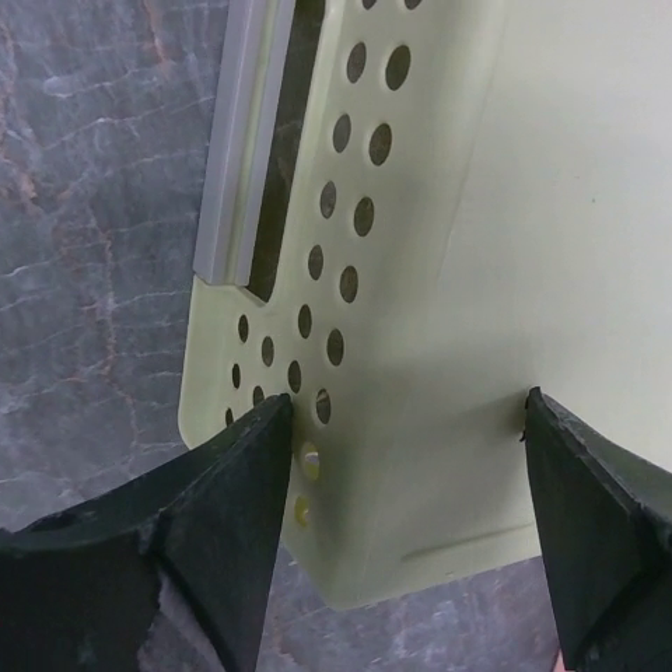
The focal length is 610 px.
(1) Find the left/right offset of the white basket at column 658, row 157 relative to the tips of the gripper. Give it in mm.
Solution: right: 57 millimeters
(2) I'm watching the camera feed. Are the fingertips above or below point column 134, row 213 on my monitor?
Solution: below
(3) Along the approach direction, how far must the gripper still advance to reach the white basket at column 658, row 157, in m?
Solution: 0.037 meters
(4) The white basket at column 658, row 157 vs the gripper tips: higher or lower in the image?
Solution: higher
